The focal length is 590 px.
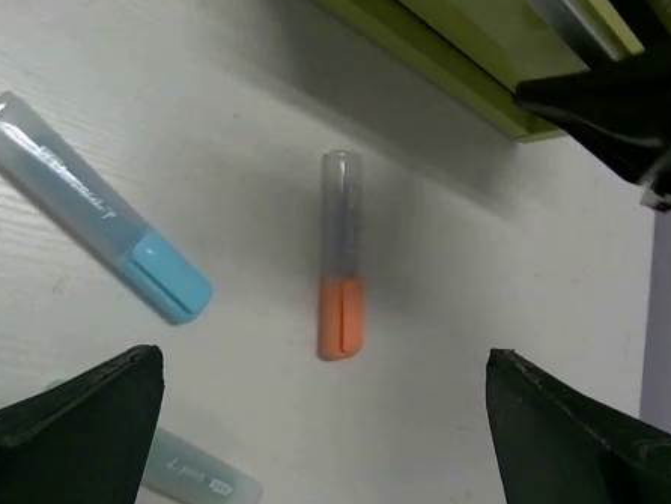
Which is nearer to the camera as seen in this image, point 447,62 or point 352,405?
point 352,405

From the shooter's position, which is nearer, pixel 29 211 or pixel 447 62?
pixel 29 211

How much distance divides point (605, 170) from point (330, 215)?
15.33 inches

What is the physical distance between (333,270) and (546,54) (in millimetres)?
192

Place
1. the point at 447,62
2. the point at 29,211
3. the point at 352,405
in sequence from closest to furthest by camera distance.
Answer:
the point at 29,211 → the point at 352,405 → the point at 447,62

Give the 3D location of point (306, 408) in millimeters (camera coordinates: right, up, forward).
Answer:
(-16, -88, 328)

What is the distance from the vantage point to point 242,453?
29.9cm

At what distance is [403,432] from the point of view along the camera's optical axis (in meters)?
0.383

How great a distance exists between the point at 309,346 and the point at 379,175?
0.387 feet

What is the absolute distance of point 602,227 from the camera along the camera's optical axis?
1.973 feet

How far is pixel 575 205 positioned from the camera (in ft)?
1.834

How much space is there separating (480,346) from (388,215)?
5.47 inches

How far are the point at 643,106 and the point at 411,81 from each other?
0.606 feet

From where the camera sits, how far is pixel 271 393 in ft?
1.025

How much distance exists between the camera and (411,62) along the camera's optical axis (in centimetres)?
39.3

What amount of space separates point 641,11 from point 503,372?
258 mm

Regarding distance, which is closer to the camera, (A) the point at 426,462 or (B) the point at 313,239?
(B) the point at 313,239

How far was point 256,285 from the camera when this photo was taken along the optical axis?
0.308 metres

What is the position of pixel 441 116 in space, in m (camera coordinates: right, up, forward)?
(0.074, 0.094, 0.421)

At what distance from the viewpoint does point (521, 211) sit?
0.491 meters

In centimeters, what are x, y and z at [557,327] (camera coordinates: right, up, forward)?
(20.2, -6.9, 53.1)

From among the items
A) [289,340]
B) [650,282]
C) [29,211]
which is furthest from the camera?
[650,282]

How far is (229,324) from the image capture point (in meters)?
0.296
